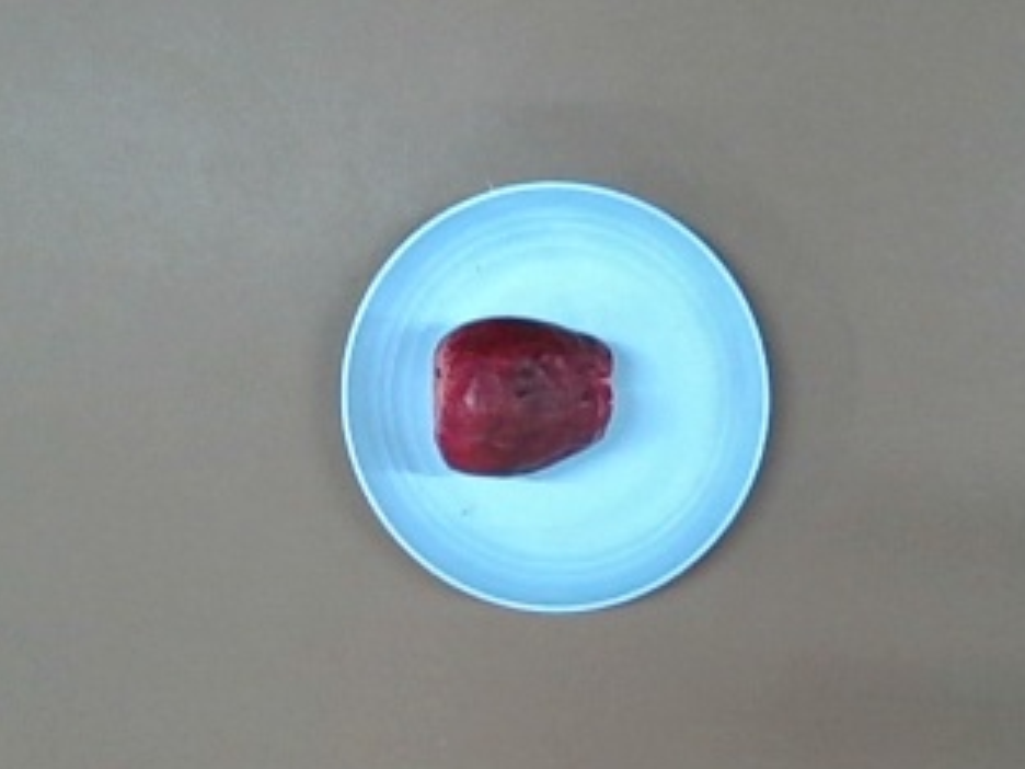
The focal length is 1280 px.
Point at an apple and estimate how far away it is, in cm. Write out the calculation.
Pixel: (523, 392)
Opposite edges: (435, 397), (612, 397)
Size in the image = 612 − 435 = 177 px
Real size ≈ 7.8 cm
Distance = focal length × real size / size in the image = 1280 × 7.8 / 177 = 56.4 cm
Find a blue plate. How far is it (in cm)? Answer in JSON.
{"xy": [671, 474], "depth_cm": 61.2}
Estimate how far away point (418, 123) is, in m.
0.598
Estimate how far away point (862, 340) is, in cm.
60.9
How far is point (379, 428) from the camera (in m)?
0.611
